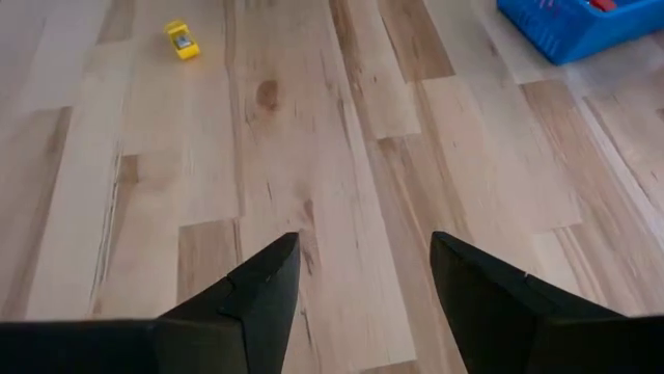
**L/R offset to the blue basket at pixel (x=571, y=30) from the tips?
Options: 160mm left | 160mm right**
160mm right

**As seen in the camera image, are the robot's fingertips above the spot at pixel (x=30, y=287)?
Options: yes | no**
yes

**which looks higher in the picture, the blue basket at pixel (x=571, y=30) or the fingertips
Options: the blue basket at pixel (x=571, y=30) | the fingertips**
the blue basket at pixel (x=571, y=30)

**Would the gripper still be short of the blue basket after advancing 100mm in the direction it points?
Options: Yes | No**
Yes

